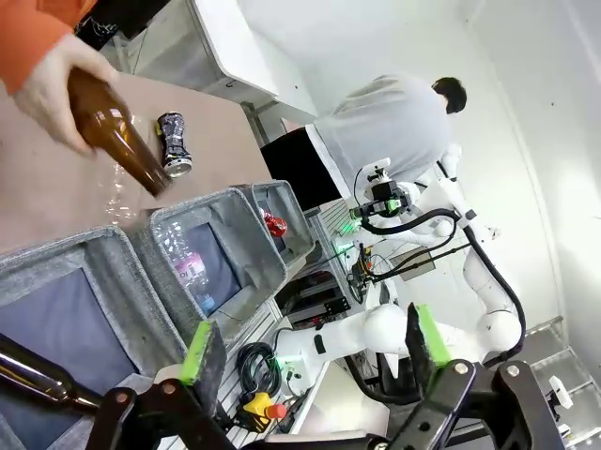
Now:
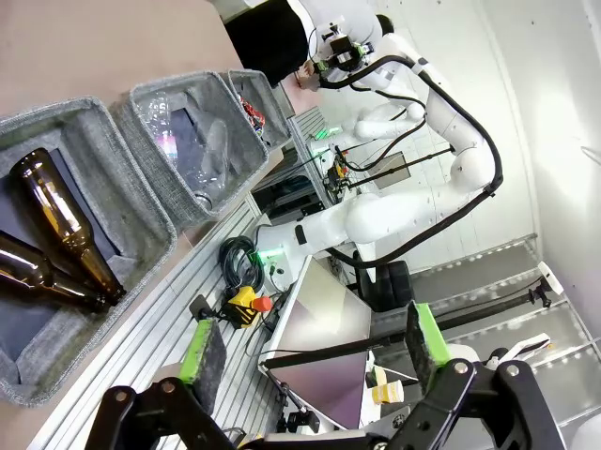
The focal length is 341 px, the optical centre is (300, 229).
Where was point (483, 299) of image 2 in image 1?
hidden
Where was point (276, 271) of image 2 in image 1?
[293, 376]
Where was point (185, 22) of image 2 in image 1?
[212, 127]
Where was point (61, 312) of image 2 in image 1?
[82, 421]
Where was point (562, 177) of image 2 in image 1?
[586, 259]
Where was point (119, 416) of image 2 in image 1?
on the gripper
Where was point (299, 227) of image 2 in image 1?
[318, 336]
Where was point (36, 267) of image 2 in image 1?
[59, 384]
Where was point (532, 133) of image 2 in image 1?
[556, 216]
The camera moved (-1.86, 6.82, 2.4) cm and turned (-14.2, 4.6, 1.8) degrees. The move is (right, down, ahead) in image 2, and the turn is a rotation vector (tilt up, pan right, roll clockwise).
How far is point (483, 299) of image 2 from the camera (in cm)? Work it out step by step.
Same point in image 1: hidden, so can't triangulate
Depth ≈ 321.7 cm
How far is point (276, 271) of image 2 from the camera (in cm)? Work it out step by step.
Same point in image 1: (293, 376)
Lens distortion: too large to triangulate
Depth ≈ 102.1 cm
